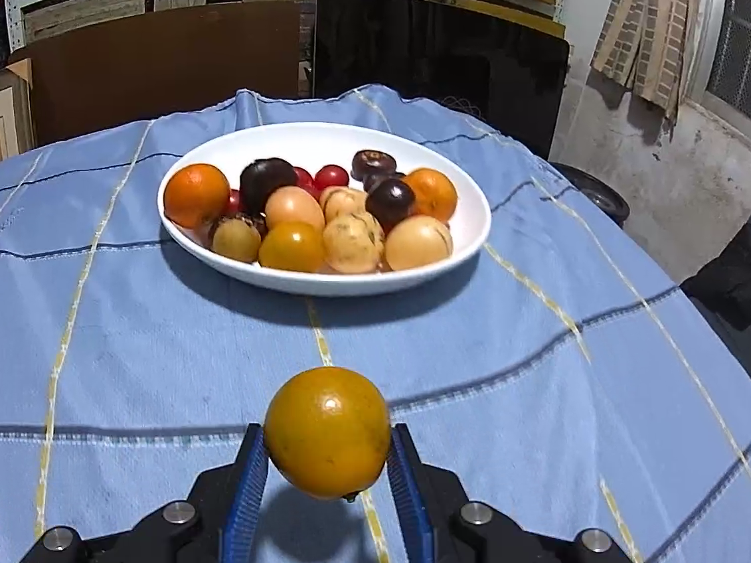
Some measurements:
distance from camera to the orange fruit near (326, 421)? A rough figure will do. Reply in plain English.
Answer: I'd say 4 inches.
How about the orange fruit near (326, 421), does it exceed 3 inches across?
Answer: No.
What's the z-distance of the white bowl from the camera? A rough figure will do. Reply in plain English.
Answer: 15 inches from the camera.
